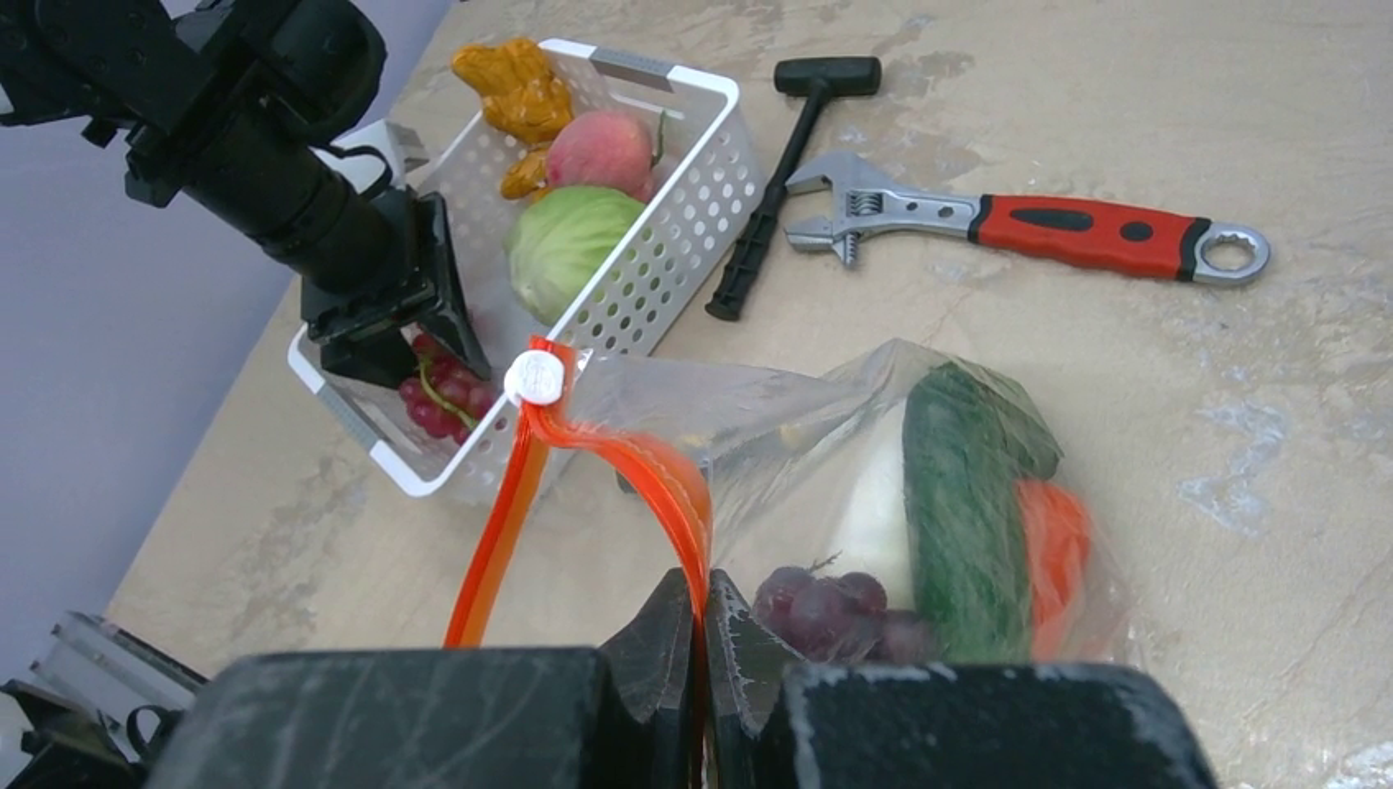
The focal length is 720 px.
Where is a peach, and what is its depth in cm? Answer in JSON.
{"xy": [595, 150], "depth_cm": 46.3}
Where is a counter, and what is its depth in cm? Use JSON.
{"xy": [1150, 148], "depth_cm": 37.9}
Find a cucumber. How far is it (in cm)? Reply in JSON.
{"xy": [963, 492], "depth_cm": 25.3}
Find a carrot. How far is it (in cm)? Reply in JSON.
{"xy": [1052, 543], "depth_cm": 25.5}
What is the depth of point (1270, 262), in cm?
33.0
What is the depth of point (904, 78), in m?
0.47
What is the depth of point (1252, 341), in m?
0.32
